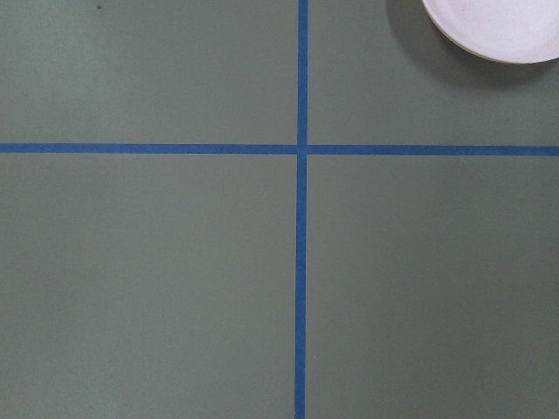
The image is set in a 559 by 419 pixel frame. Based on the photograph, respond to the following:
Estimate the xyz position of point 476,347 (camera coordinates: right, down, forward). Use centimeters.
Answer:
(19.0, 13.2, 39.0)

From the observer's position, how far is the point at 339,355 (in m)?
0.394

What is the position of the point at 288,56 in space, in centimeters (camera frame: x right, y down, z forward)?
(0.9, -15.9, 41.7)

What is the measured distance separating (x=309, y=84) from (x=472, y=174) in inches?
7.31

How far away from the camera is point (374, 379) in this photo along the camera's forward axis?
0.391 metres

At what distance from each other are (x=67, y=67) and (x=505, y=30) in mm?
450

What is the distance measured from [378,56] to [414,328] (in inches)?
10.81

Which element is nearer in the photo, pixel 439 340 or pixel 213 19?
pixel 439 340

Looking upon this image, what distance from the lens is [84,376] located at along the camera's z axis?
39.9 centimetres

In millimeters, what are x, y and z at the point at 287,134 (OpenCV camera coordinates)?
(8, -78, 411)

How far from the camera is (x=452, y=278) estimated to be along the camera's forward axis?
39.6cm

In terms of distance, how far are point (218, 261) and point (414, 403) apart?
0.766 feet

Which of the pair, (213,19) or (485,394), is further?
(213,19)

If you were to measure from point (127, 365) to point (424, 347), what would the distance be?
0.291 m

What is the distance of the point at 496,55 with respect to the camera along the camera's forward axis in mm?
389

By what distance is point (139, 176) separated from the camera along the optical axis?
412mm

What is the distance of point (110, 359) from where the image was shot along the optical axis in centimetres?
39.9

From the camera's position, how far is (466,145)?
15.92 inches

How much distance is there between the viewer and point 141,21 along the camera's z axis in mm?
424

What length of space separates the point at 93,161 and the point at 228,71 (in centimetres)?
16.6
